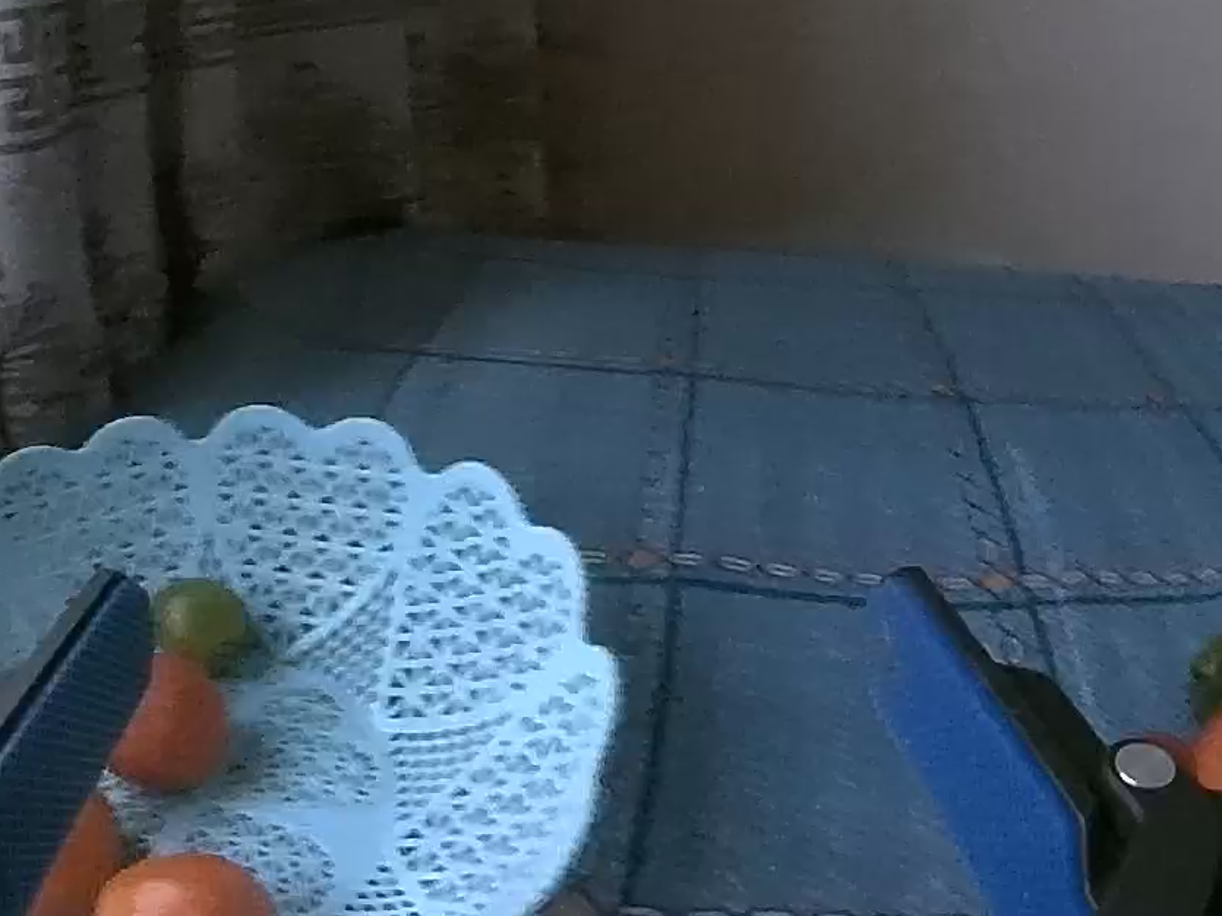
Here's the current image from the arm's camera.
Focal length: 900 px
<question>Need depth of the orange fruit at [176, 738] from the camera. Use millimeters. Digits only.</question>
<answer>196</answer>
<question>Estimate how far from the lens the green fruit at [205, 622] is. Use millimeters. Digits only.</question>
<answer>241</answer>
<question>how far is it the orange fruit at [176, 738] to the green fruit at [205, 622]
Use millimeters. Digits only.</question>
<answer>48</answer>
